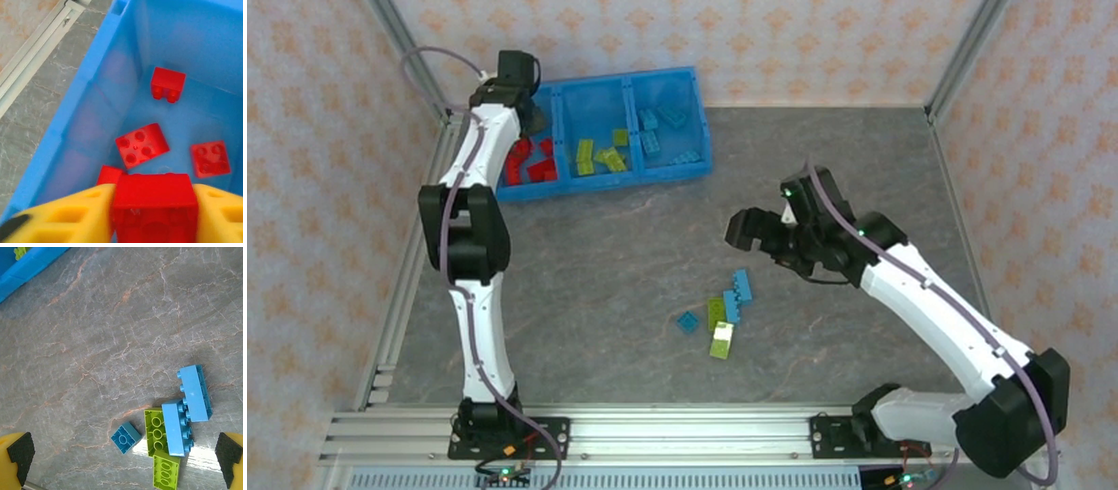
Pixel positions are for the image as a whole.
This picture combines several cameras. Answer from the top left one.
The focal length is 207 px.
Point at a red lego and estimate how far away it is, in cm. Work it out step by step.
Location: (156, 193)
Endpoints: (113, 208), (197, 208)
Size in pixels = 197 − 113 = 84 px
Actual size ≈ 3.1 cm
Distance from the camera = focal length × actual size ÷ size in pixels = 207 × 3.1 ÷ 84 = 7.6 cm
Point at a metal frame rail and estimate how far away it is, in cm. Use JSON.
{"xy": [32, 59], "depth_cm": 25.9}
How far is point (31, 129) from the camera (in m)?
0.230
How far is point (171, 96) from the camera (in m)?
0.213
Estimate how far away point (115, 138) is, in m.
0.220
